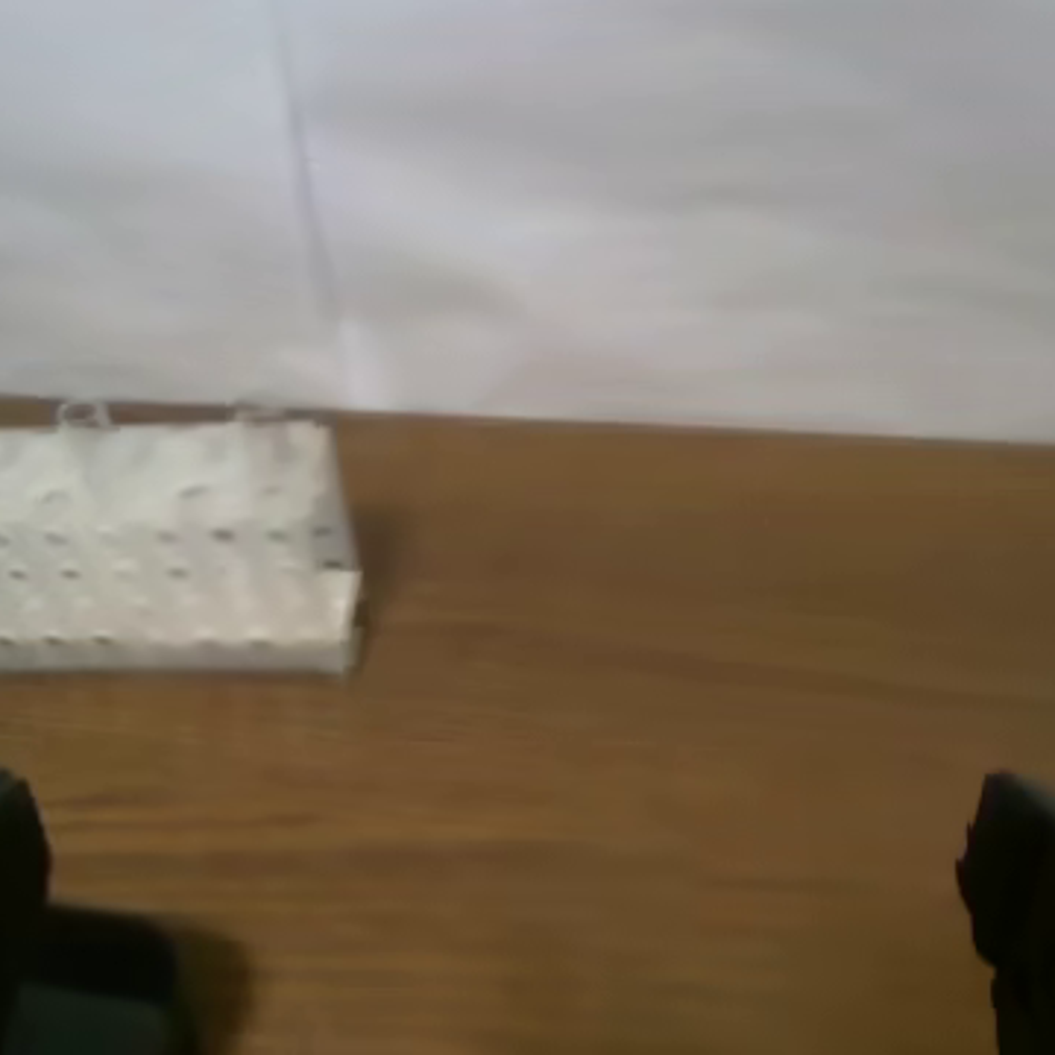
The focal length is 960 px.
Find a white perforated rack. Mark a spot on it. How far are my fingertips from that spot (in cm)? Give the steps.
Where the fingertips would meet: pixel (511, 821), depth ≈ 9.8 cm
White perforated rack: pixel (127, 546), depth ≈ 37.7 cm
Ahead = object depth − fingertip depth = 37.7 − 9.8 = 27.9 cm
Right of the fingertips ≈ -15.0 cm
Down from the fingertips ≈ -2.5 cm
Distance = √(ahead² + right² + down²) = √(27.9² + (-15.0)² + (-2.5)²) = 31.8 cm
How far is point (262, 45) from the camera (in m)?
0.438
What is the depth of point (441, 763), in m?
0.382
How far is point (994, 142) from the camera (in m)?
0.414
